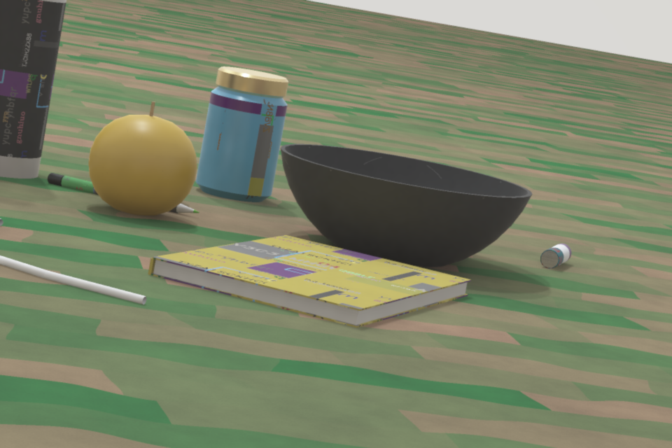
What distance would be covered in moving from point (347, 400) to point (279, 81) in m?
0.65

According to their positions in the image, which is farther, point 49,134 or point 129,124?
point 49,134

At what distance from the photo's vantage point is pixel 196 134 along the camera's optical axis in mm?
2046

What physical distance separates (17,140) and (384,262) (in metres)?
0.31

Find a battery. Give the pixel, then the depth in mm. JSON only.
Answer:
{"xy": [556, 255], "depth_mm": 1573}

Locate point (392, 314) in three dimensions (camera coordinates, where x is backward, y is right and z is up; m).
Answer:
(-1.260, 0.033, -0.054)

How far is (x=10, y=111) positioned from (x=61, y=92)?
2.245ft

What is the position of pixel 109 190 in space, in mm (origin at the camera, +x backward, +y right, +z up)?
(-1447, -154, 23)

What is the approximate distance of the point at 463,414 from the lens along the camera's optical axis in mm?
1029

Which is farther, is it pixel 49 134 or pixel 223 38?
pixel 223 38

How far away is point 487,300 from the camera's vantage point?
138.0 centimetres

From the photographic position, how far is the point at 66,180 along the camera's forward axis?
1.54m

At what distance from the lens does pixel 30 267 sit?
118.5 cm

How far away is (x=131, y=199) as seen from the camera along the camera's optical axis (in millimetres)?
1445

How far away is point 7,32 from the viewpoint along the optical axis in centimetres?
152.0

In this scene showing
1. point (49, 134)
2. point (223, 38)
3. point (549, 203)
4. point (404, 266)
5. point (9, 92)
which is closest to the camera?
point (404, 266)

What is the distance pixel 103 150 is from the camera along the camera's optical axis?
144.5 centimetres

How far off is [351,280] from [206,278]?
0.10 m

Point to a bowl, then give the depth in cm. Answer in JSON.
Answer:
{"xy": [400, 207], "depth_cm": 141.9}
